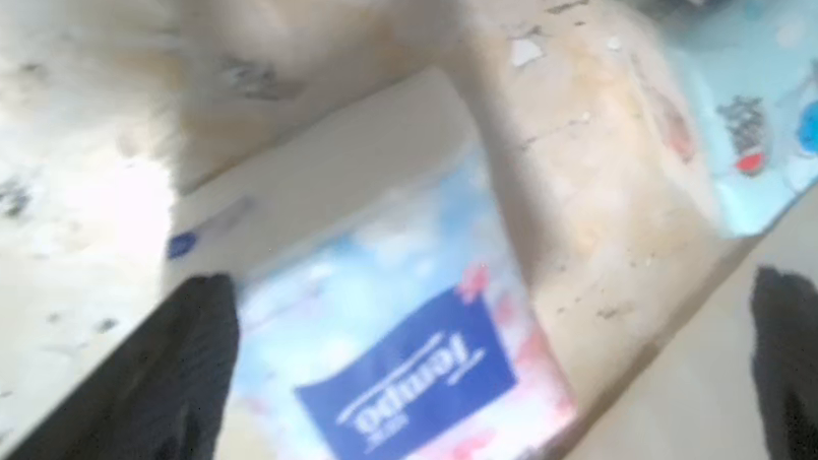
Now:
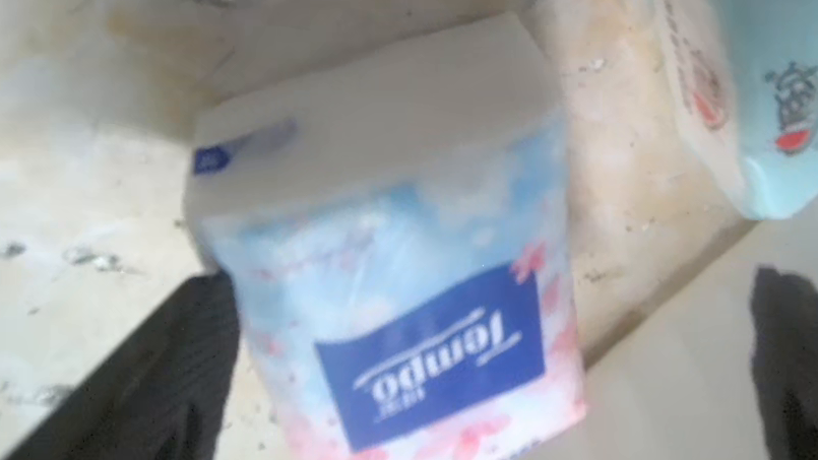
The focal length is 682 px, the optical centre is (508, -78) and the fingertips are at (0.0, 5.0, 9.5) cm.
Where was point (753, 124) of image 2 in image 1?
[713, 152]
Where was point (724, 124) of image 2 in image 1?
[693, 156]
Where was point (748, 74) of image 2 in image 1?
[702, 110]
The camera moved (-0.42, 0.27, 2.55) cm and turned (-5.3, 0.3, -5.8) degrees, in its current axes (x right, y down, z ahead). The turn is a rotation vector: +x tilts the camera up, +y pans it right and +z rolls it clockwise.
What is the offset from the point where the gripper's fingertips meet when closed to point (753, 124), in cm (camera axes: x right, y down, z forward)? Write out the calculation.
In image 1: (713, 152)
Lens distortion: small
With the camera's turn undone = (713, 152) rotated by (5.3, -0.3, 5.8) degrees = (683, 102)
Shift in x = 683 - 753 = -70 px
Pixels from centre = 683 - 508 = 175 px
Depth = (focal length · move right - pixels from centre · move ahead) / shift = (682 · (-0.42) - 175 · 2.55) / (-70) = (-286.44 - 446.25) / (-70) = -732.69 / (-70) = 10.5 cm
Right of the camera ≈ 3.8 cm
Down from the camera ≈ 2.9 cm
Offset = (right, down, depth) - fingertips = (3.8, 2.9, 10.5) - (0.0, 5.0, 9.5) = (3.8, -2.1, 1.0) cm
Would closing now pinch that exact spot? no
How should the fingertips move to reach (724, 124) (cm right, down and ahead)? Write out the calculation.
In image 1: (693, 156)
Lens distortion: small
With the camera's turn undone = (693, 156) rotated by (5.3, -0.3, 5.8) degrees = (663, 104)
Shift in x = 663 - 724 = -61 px
Pixels from centre = 663 - 508 = 155 px
Depth = (focal length · move right - pixels from centre · move ahead) / shift = (682 · (-0.42) - 155 · 2.55) / (-61) = (-286.44 - 395.25) / (-61) = -681.69 / (-61) = 11.2 cm
Right of the camera ≈ 3.5 cm
Down from the camera ≈ 3.1 cm
Offset = (right, down, depth) - fingertips = (3.5, 3.1, 11.2) - (0.0, 5.0, 9.5) = (3.5, -1.9, 1.7) cm
Would closing now pinch that exact spot? no
